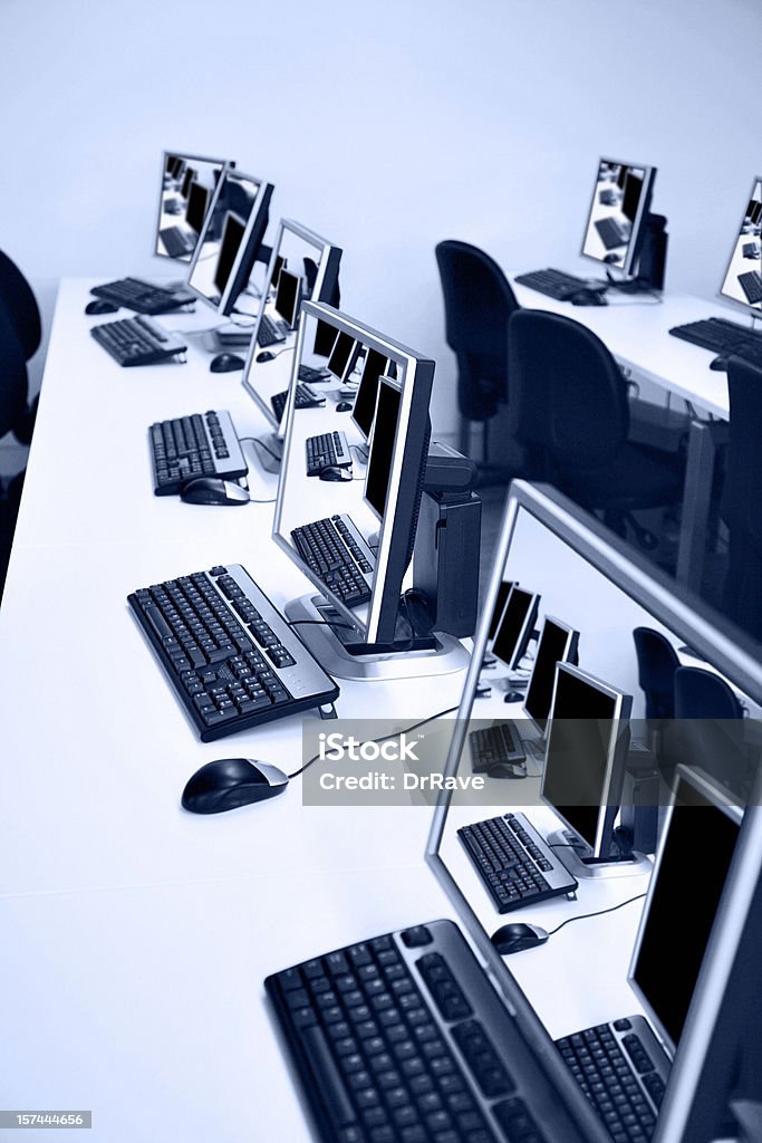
[request] what's the real distance the point at (212, 501) to the computer monitor located at (341, 492)
[reply] 1.8 feet
[request] How far away from the viewer does the computer keyboard located at (229, 651) sit?
[reply] 5.9 feet
[request] At what distance from the camera does the computer monitor located at (341, 492) appear?
[reply] 5.9 feet
